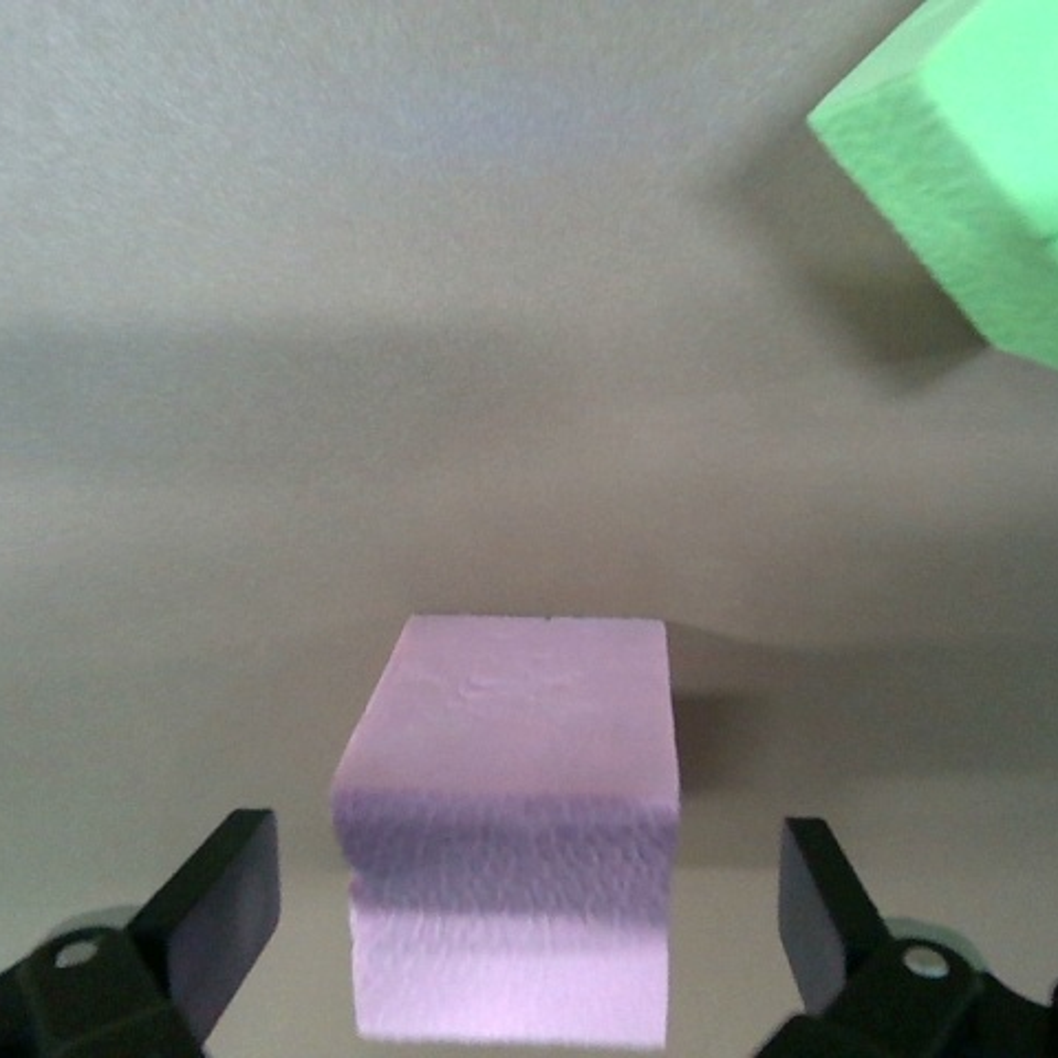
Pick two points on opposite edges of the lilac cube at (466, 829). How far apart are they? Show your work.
Real size ≈ 5.6 cm
Opposite edges: (334, 826), (676, 835)
Size in pixels = sqrt((676 - 334)^2 + (835 - 826)^2) = 342 px
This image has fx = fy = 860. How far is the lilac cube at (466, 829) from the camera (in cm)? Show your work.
Depth = focal length * real size / size in pixels = 860 * 5.6 / 342 = 14.1 cm
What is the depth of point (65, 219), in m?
0.167
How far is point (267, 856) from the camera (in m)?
0.147
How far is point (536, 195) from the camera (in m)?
0.162
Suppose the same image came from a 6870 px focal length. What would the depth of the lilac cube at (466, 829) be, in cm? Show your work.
Depth = focal length * real size / size in pixels = 6870 * 5.6 / 342 = 112.5 cm
